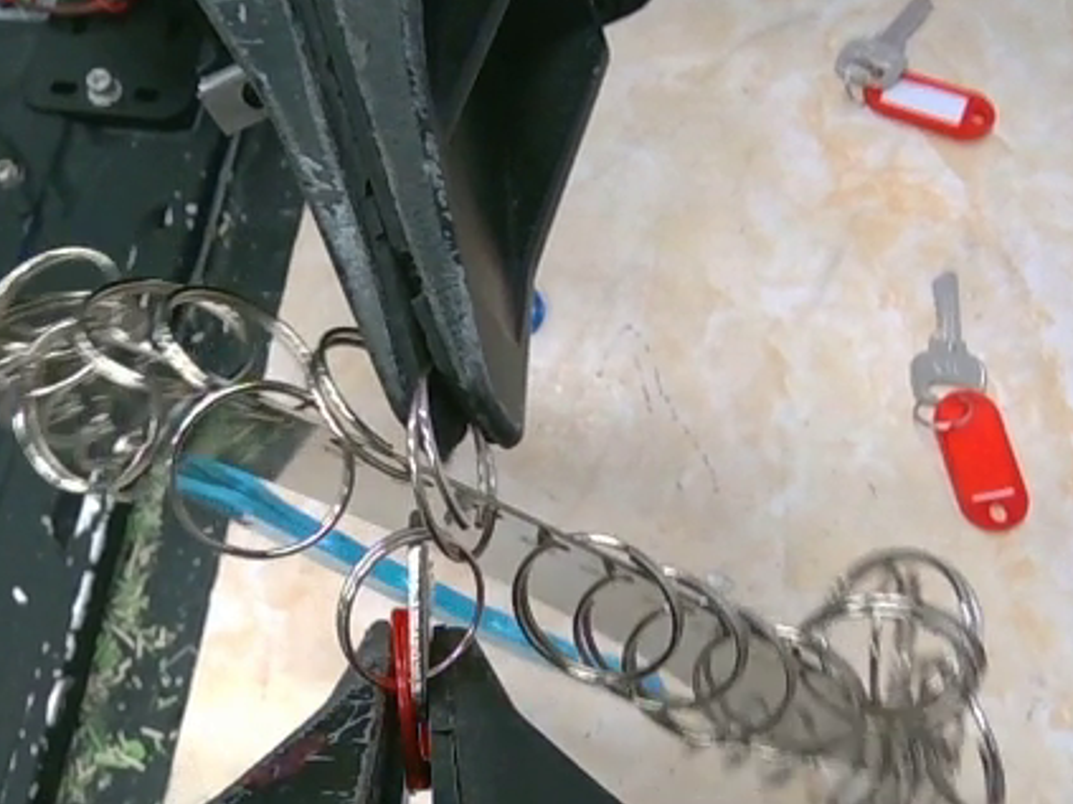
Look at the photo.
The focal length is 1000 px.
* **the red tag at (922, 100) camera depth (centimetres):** 36.9
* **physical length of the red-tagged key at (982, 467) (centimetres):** 4.8
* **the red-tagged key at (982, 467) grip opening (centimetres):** 2.2
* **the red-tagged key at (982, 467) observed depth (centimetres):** 32.3
